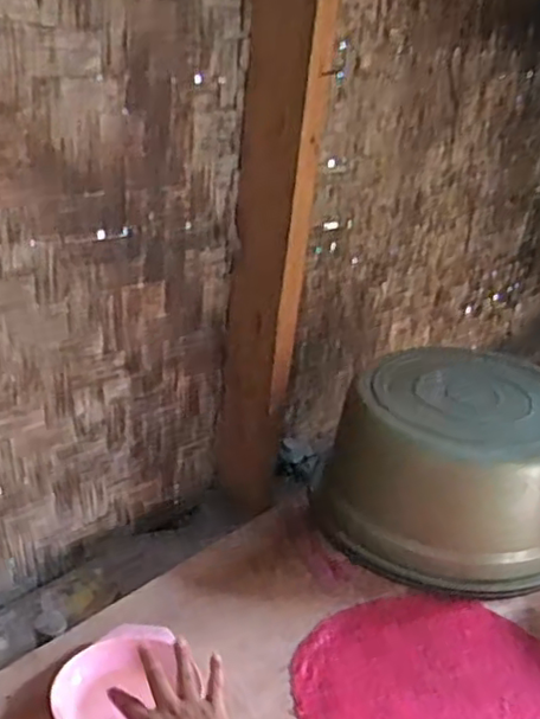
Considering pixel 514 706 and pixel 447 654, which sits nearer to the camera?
pixel 514 706

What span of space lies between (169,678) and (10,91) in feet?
1.884

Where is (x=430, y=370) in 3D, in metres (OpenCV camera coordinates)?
(0.222, 0.019, 1.043)

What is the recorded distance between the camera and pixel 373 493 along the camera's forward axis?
3.287ft

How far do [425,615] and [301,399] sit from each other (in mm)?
546

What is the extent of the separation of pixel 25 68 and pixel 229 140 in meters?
0.287

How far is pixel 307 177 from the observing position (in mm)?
995

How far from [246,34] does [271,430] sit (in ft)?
1.627

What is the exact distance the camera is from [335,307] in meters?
1.331

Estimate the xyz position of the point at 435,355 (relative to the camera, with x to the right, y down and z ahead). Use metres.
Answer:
(0.231, 0.000, 1.057)

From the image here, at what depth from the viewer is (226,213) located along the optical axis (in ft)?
3.471

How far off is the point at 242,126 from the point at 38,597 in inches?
25.85

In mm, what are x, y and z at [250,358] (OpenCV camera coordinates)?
(-26, 5, 1116)

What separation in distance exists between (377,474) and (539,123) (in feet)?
3.342

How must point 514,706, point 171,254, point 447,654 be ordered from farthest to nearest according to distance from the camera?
1. point 171,254
2. point 447,654
3. point 514,706

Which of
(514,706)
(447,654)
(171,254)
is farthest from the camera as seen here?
(171,254)

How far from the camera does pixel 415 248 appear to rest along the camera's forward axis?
1.461 metres

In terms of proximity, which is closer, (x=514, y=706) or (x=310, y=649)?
(x=514, y=706)

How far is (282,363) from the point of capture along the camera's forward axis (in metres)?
1.094

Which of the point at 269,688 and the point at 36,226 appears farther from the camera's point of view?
the point at 36,226

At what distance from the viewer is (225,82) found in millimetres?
988

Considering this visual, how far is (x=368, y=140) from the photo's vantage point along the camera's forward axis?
1.222 meters

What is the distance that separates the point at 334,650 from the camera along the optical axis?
2.704ft
